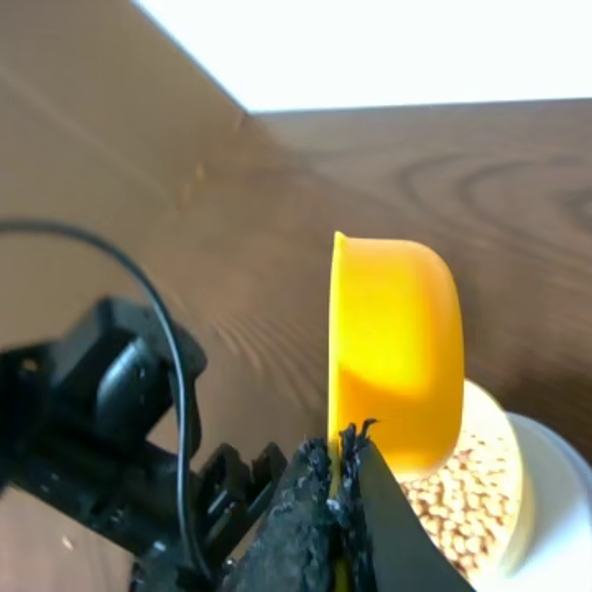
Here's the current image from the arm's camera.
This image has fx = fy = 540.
Up or down, in the image from the gripper's camera, to point the fingers at the yellow scoop at x=395, y=339?

up

how far is the yellow scoop at x=395, y=339 in front of gripper along the direction its pointing
Report lengths in centimeters. Round it. Write numbers in words.

three centimetres

Should the end effector go left or right so it's aligned with the yellow scoop at x=395, y=339?

right

